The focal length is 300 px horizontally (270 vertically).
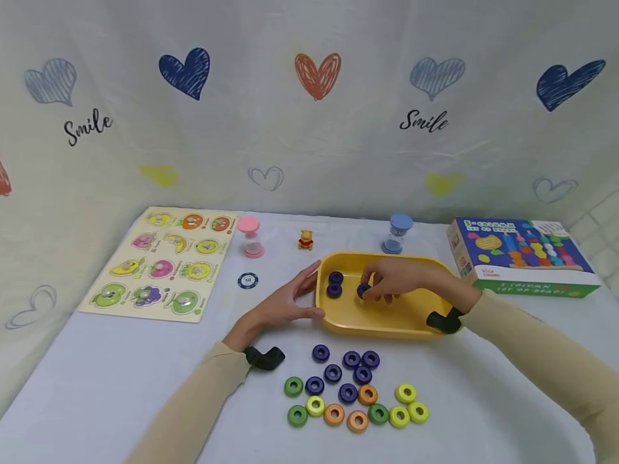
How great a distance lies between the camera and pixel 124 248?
25.62 inches

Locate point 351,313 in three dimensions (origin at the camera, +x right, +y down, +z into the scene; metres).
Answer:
(0.076, 0.163, 0.547)

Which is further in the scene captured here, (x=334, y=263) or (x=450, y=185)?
(x=450, y=185)

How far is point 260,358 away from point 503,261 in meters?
0.476

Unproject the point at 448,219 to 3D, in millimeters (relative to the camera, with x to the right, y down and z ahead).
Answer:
(336, -33, 726)

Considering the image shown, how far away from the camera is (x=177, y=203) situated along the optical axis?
2.403 feet

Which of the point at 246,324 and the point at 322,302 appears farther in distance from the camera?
the point at 322,302

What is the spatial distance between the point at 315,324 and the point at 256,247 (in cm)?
21.3

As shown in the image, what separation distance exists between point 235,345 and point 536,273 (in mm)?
543

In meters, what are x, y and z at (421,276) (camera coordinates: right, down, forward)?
(0.159, 0.071, 0.428)

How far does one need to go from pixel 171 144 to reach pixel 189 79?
0.493 feet

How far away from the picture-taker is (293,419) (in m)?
0.424

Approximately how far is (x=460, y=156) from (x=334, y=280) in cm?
37.0

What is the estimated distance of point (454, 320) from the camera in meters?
0.420

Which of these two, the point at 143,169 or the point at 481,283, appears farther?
the point at 143,169

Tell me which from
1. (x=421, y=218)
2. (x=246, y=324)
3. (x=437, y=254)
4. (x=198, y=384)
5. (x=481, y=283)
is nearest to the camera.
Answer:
(x=198, y=384)

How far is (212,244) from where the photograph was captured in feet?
2.158

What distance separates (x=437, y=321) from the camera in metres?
0.452

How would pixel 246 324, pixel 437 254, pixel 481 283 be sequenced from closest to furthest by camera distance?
1. pixel 246 324
2. pixel 481 283
3. pixel 437 254

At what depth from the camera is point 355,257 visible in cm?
58.1

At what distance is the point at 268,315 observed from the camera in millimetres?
482

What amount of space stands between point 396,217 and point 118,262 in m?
0.571

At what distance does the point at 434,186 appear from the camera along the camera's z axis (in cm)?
65.5
